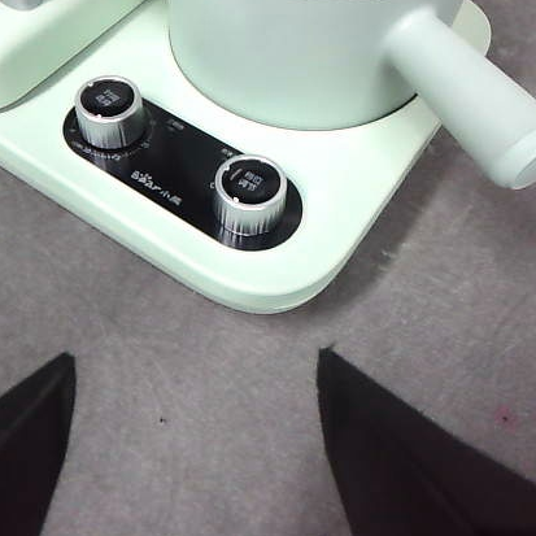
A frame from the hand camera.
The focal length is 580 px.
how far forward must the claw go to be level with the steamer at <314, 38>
6.5in

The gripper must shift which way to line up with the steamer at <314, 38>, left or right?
Right

